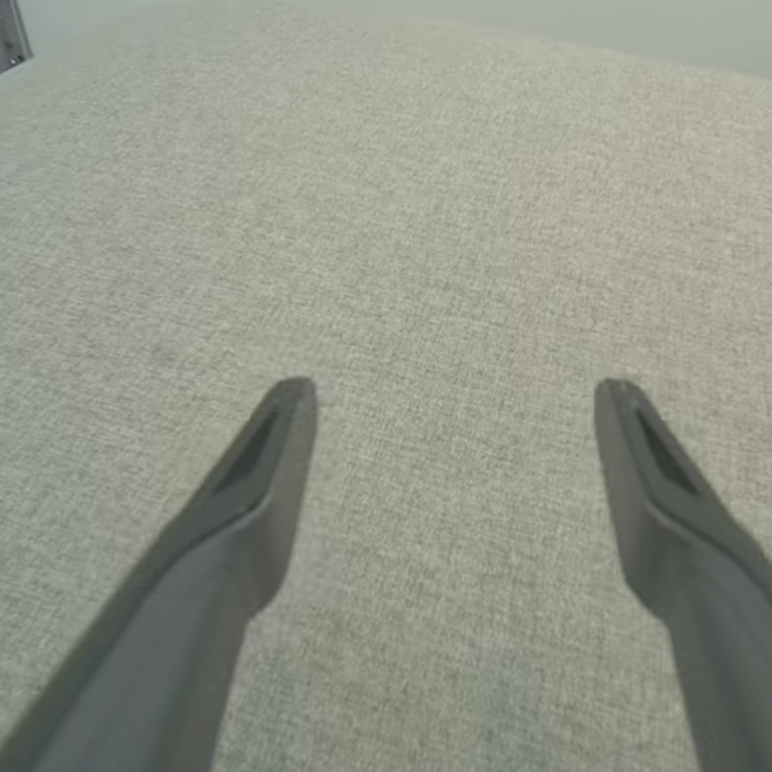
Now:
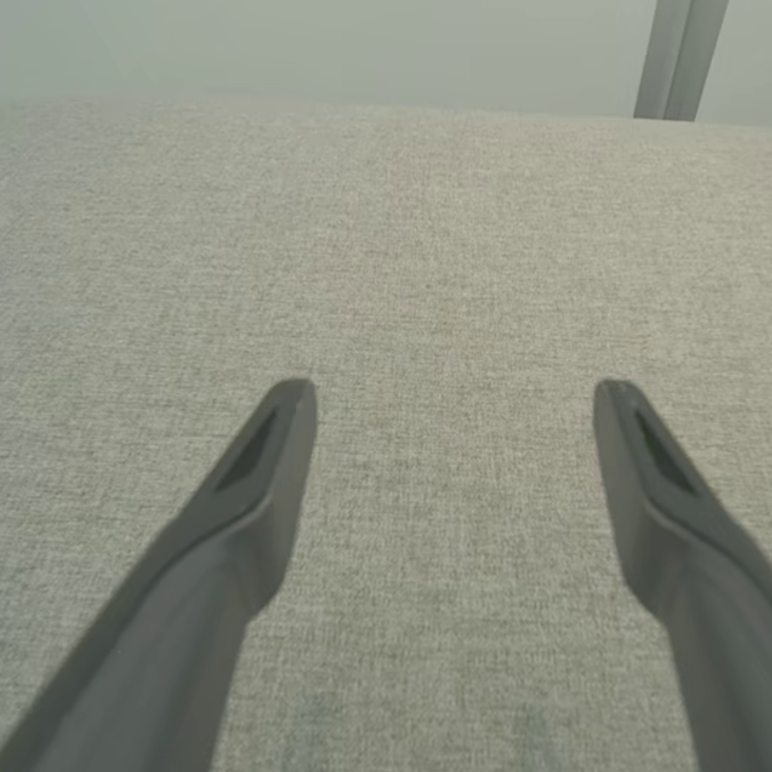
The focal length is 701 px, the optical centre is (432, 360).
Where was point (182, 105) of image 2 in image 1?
[433, 9]
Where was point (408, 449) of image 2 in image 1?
[683, 354]
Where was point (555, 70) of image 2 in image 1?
out of view
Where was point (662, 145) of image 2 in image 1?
out of view
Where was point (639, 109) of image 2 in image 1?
out of view
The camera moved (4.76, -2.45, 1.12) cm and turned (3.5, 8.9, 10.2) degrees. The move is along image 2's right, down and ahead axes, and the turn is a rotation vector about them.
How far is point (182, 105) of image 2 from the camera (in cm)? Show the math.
In image 1: (433, 9)
Lens distortion: small
With the camera's turn undone = (433, 9) rotated by (-3.5, -8.9, -10.2) degrees = (267, 70)
Parallax in x = 267 - 182 = 85 px
Pixels from centre = 267 - 432 = -165 px
Depth = (focal length × move right - pixels from centre × move ahead) / parallax = (701 × 4.76 - (-165) × 1.12) / 85 = (3336.76 - (-184.8)) / 85 = 3521.56 / 85 = 41.4 cm
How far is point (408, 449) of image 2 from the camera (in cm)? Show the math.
In image 1: (683, 354)
Lens distortion: small
With the camera's turn undone = (683, 354) rotated by (-3.5, -8.9, -10.2) degrees = (565, 363)
Parallax in x = 565 - 408 = 157 px
Pixels from centre = 565 - 432 = 133 px
Depth = (focal length × move right - pixels from centre × move ahead) / parallax = (701 × 4.76 - 133 × 1.12) / 157 = (3336.76 - 148.96) / 157 = 3187.8 / 157 = 20.3 cm
